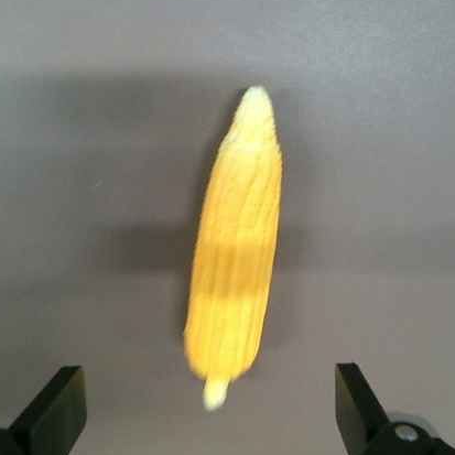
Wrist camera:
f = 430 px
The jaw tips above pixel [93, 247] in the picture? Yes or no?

no

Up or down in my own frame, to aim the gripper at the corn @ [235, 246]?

up

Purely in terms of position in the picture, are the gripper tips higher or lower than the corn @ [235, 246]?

lower

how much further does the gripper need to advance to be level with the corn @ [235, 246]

7.6 centimetres

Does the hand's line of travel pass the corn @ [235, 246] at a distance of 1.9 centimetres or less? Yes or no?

no

